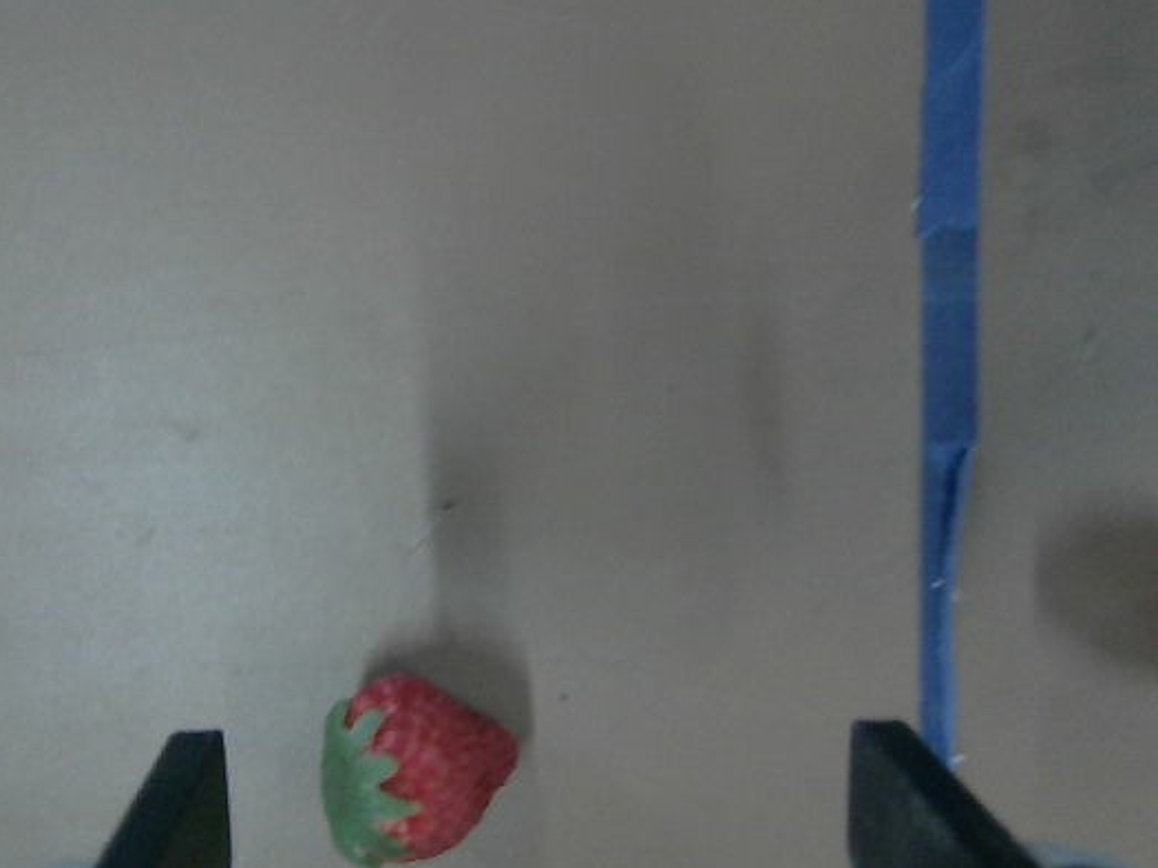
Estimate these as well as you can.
The width across the strawberry near [418, 767] works out to 32 mm.
From the viewpoint of this photo, the tabletop near [409, 290] is 190 mm away.
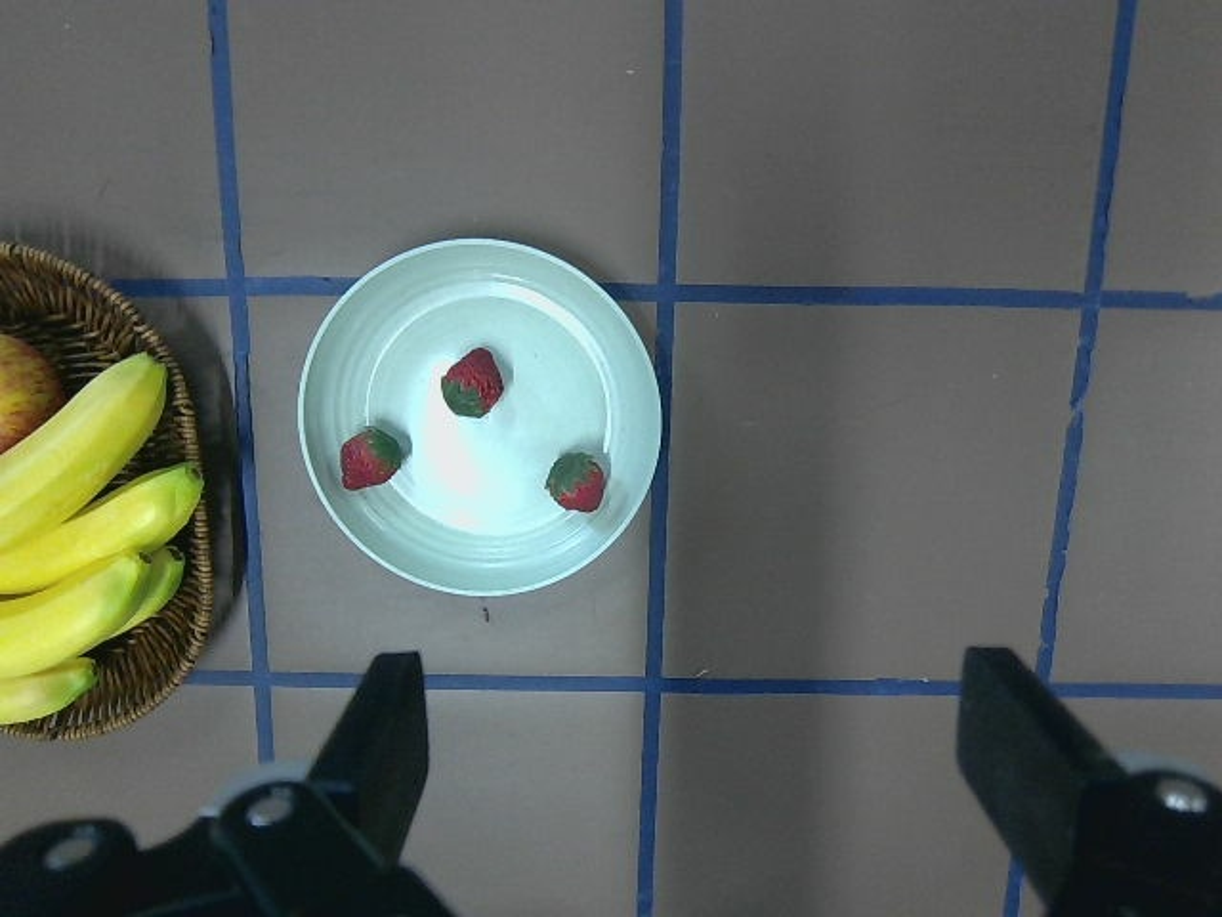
The width across the plate near [373, 537] works out to 196 mm.
From the viewpoint of this photo, the plate near [373, 537] is 500 mm away.
